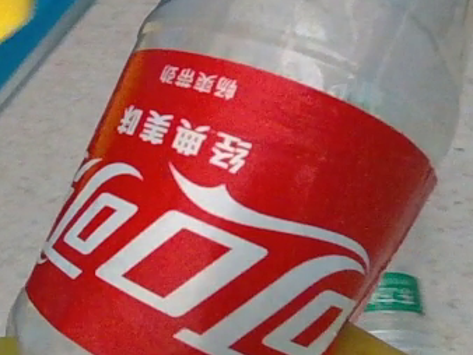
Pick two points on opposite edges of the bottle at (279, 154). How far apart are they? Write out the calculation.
True size ≈ 5.1 cm
Edges: (115, 88), (419, 211)
Size in the image = √((419 - 115)² + (211 - 88)²) = 328 px
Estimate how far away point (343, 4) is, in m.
0.075
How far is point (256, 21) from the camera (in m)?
0.076
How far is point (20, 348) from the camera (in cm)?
8.5
